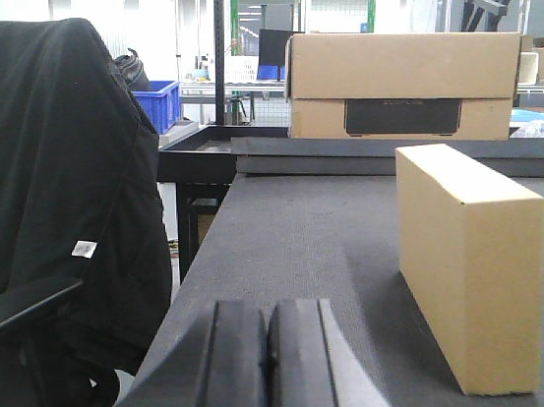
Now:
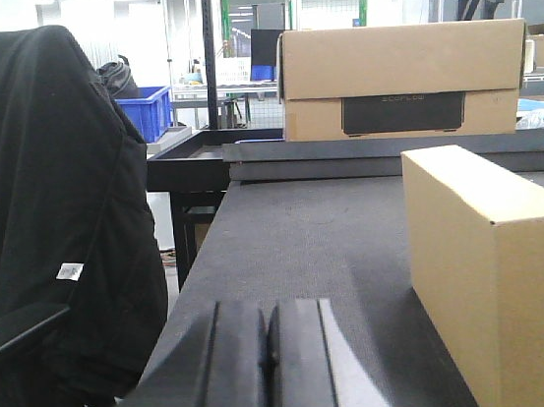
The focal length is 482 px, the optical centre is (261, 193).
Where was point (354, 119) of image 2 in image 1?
[356, 120]
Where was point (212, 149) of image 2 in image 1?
[218, 144]
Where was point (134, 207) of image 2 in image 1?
[145, 193]
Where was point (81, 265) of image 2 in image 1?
[94, 244]
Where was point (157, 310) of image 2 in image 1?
[163, 290]
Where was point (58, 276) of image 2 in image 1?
[73, 253]
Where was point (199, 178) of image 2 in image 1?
[204, 170]
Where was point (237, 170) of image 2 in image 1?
[243, 163]
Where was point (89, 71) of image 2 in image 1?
[109, 62]
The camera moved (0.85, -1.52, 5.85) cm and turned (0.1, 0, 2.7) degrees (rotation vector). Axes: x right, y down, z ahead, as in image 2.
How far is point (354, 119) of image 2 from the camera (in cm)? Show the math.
Match in image 1: (356, 120)
Lens distortion: small
Corrected for the turn = (356, 120) rotated by (-0.1, 0, -2.7) degrees = (352, 116)
Parallax in y = 116 - 119 = -3 px, too small to triangulate
Estimated depth: about 101.9 cm
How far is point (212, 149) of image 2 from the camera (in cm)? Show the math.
Match in image 1: (218, 144)
Lens distortion: small
Corrected for the turn = (218, 144) rotated by (-0.1, 0, -2.7) degrees = (216, 147)
Parallax in x = 216 - 212 = 4 px, too small to triangulate
Estimated depth: about 196.6 cm
